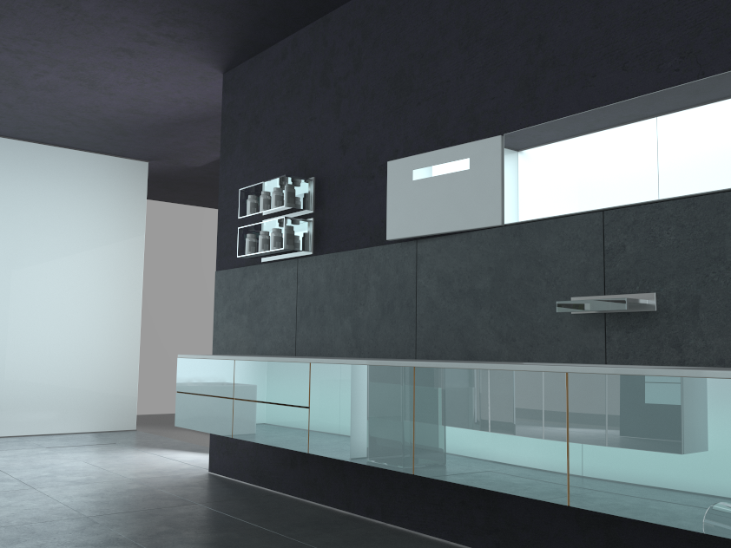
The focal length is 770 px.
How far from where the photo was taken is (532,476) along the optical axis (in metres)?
3.23

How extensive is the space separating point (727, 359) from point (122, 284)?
877 centimetres

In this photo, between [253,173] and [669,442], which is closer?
[669,442]

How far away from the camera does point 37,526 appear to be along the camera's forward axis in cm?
485

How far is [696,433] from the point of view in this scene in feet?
8.82

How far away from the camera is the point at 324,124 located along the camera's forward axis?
6.00 metres

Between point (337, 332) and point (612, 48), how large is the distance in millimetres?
2740

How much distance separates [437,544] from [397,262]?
180 cm

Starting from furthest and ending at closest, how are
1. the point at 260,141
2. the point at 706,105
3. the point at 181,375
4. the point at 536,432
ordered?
the point at 260,141 → the point at 181,375 → the point at 706,105 → the point at 536,432

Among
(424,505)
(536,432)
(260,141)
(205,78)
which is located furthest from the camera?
(205,78)

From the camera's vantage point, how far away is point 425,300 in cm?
490

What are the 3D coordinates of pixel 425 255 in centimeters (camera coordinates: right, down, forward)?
(39, -12, 494)

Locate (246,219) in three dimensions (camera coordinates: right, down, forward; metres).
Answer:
(-1.07, -0.49, 6.88)

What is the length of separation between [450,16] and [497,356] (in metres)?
2.22

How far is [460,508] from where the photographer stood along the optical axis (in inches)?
180

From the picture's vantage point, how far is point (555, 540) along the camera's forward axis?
4017mm

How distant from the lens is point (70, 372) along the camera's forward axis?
1011 cm

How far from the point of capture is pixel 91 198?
10.4 metres

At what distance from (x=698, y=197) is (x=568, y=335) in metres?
0.96

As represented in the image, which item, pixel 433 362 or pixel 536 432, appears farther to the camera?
pixel 433 362

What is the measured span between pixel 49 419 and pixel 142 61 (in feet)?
16.8

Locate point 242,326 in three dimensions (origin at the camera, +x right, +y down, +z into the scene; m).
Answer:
(-1.08, 0.46, 6.74)

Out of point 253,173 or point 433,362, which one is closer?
point 433,362
